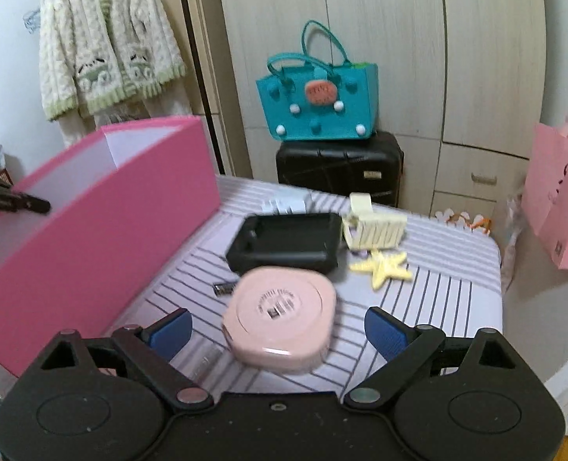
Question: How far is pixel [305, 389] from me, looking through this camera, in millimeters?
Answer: 162 millimeters

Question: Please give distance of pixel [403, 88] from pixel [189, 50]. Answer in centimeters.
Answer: 83.8 centimeters

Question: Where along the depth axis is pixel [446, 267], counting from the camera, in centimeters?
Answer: 22.7 centimeters

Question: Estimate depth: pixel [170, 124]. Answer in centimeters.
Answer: 29.5 centimeters

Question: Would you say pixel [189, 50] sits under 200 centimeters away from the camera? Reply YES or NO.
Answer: YES

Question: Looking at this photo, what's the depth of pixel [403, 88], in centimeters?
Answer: 75.7 centimeters

